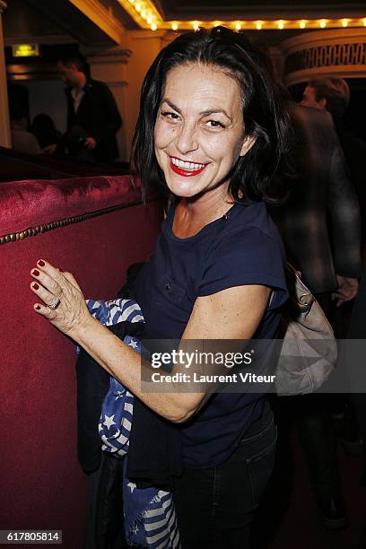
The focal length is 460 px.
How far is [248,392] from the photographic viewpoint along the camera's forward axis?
0.96 metres

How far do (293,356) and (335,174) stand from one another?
105cm

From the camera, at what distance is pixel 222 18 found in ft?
22.5

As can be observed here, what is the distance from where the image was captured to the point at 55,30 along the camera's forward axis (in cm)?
732

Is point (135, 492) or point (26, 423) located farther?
point (135, 492)

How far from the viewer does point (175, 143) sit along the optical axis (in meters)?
0.89

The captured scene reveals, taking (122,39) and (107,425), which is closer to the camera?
(107,425)

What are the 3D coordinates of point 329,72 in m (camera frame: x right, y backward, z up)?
(2.27, -7.18, 3.13)

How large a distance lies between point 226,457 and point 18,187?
68 cm

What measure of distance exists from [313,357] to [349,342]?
0.32 feet

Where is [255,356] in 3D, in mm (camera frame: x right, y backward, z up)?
(149, -956, -169)

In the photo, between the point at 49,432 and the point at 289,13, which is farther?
the point at 289,13

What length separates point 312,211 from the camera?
1.88 meters

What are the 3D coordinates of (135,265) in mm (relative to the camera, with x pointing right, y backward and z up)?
(-117, -1156, 21)

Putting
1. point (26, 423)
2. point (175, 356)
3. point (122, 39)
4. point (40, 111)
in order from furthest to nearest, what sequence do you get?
1. point (40, 111)
2. point (122, 39)
3. point (175, 356)
4. point (26, 423)

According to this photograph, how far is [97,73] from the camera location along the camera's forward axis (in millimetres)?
6559

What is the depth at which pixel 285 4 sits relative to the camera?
6453 mm

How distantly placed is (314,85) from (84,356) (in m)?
1.96

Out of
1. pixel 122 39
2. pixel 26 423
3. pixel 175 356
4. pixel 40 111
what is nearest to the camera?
pixel 26 423

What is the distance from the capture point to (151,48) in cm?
678

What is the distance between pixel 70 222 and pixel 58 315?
0.61ft

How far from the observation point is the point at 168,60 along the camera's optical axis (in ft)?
2.95

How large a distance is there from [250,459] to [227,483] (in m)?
0.07
